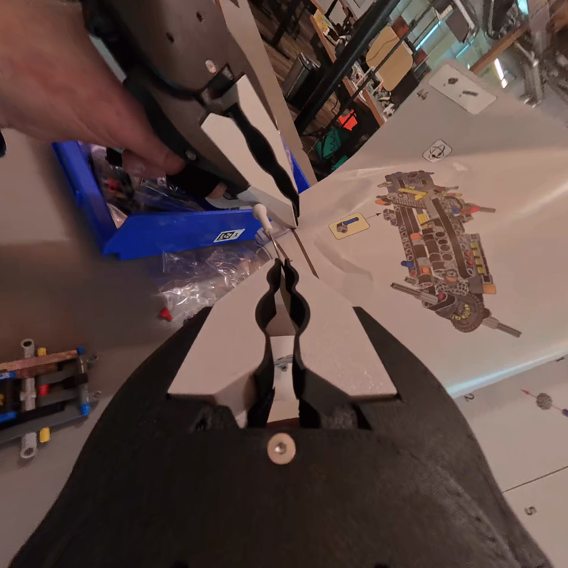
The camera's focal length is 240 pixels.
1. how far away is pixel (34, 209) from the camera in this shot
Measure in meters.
Around 0.24 meters.
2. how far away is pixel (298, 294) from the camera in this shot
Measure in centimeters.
Approximately 10 centimeters.
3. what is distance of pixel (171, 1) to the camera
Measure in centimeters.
Somewhere near 11 centimeters.
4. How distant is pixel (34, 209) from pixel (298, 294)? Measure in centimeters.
~31 centimeters
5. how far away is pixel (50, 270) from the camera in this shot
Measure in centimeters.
Depth: 23 centimeters.
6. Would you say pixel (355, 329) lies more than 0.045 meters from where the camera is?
yes
